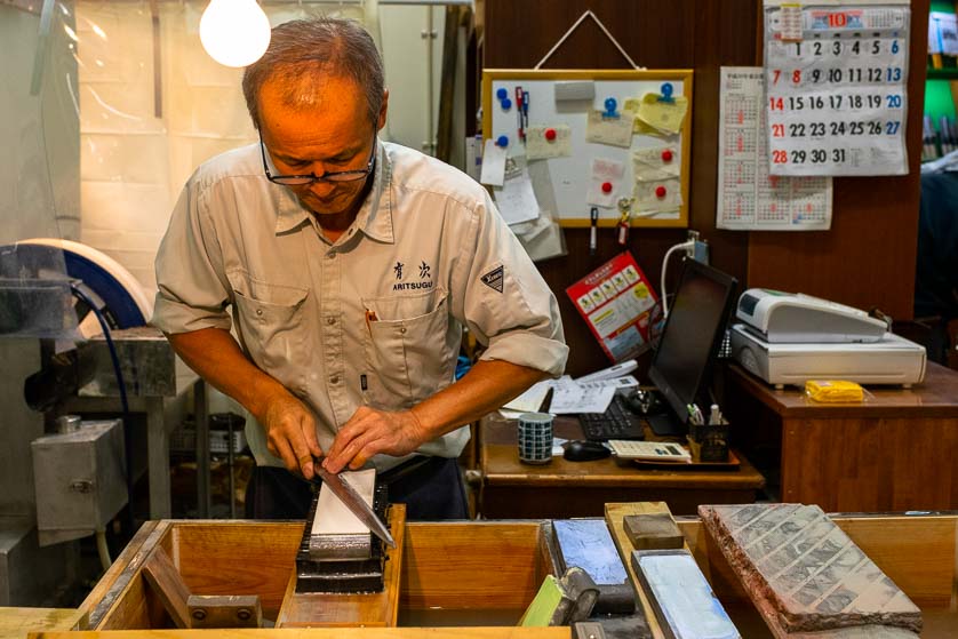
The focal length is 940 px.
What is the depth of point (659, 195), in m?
3.096
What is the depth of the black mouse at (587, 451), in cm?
236.9
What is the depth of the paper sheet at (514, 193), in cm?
310.2
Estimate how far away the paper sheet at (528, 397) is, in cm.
281.6
